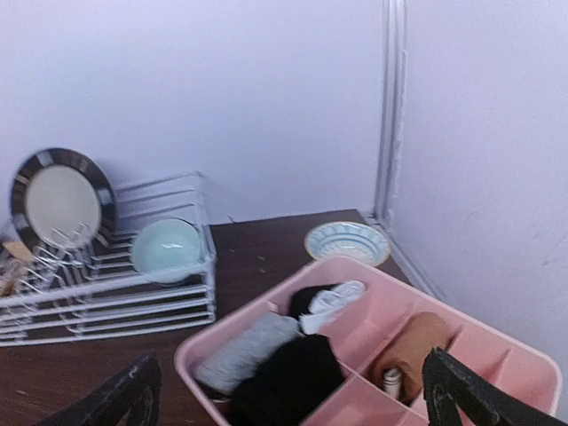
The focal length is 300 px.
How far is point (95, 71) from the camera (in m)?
0.421
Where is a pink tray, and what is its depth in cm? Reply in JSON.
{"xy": [517, 368], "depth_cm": 21.9}
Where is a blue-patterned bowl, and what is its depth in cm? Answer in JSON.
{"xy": [359, 241], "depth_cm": 47.9}
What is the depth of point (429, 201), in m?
0.492
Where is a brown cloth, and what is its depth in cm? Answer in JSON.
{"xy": [427, 332], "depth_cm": 26.0}
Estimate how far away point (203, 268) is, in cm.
31.3
